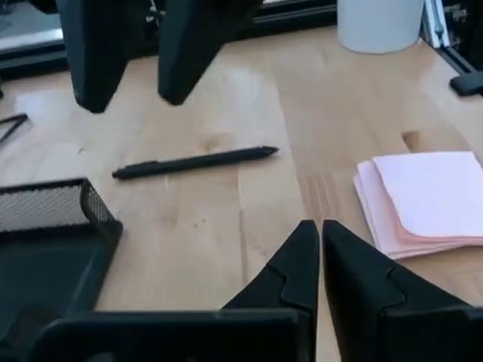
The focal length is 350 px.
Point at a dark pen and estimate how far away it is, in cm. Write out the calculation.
Location: (148, 168)
Endpoints: (112, 174), (277, 149)
Size in the image = sqrt((277 - 112)^2 + (174 - 149)^2) = 167 px
Physical size: about 14.3 cm
Depth = focal length * physical size / size in the image = 350 * 14.3 / 167 = 30.0 cm
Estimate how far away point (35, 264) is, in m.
0.242
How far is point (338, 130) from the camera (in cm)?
31.0
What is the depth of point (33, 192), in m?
0.227
